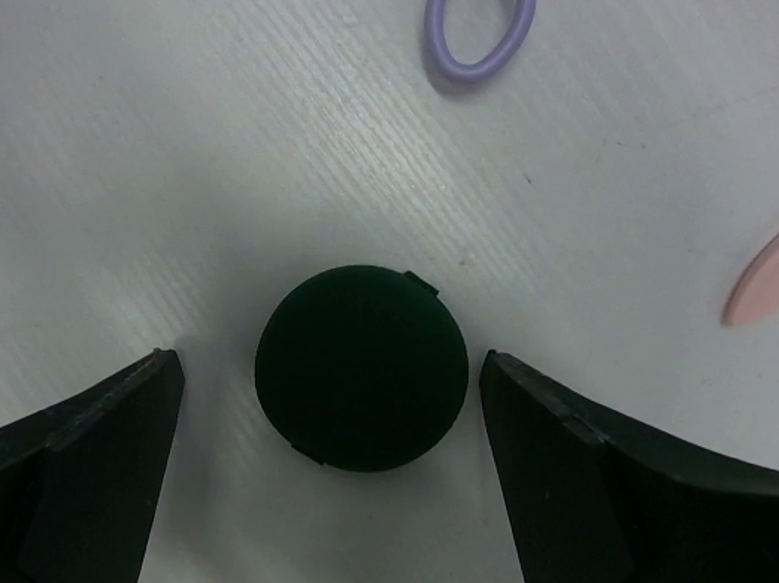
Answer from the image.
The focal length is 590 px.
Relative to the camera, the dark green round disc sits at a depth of 6 inches.
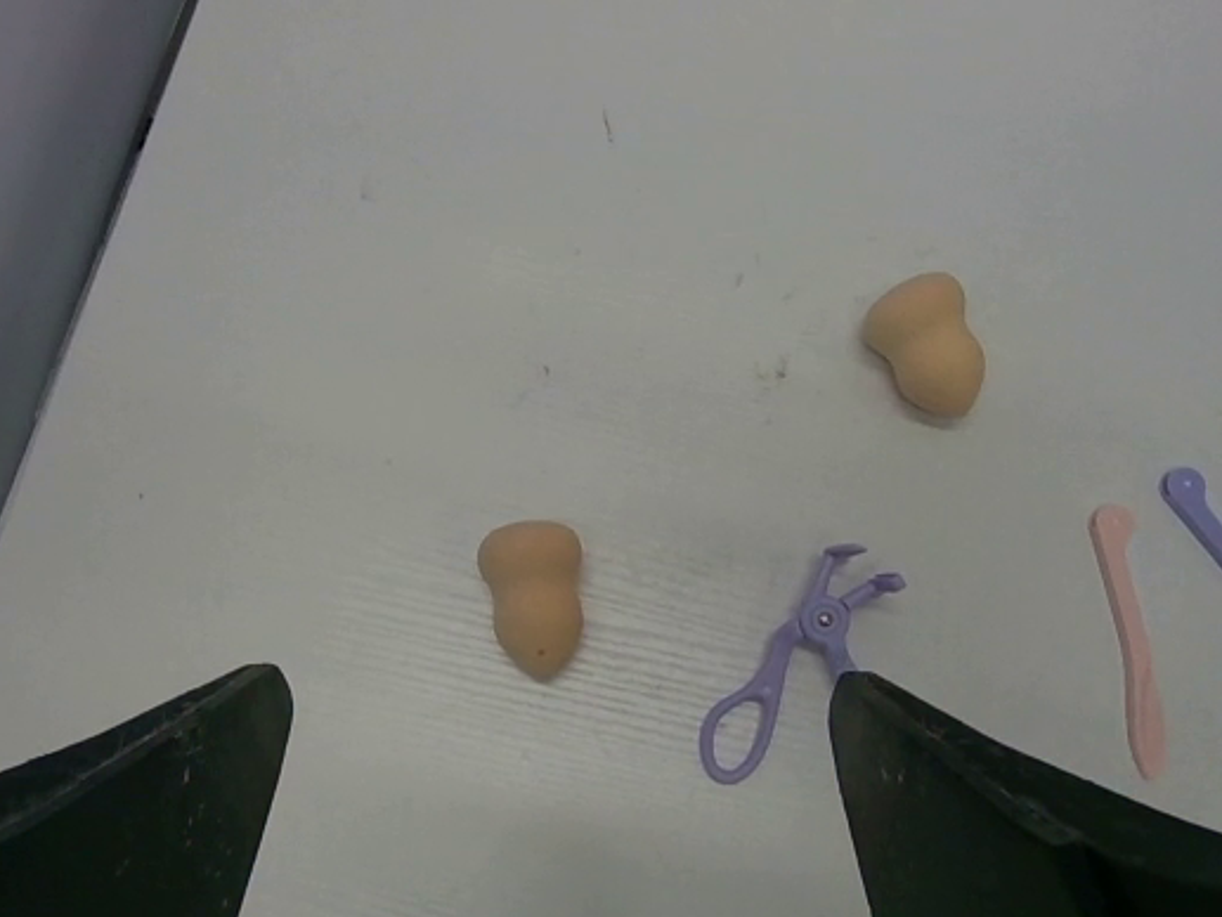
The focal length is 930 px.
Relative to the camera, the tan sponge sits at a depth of 13 inches.
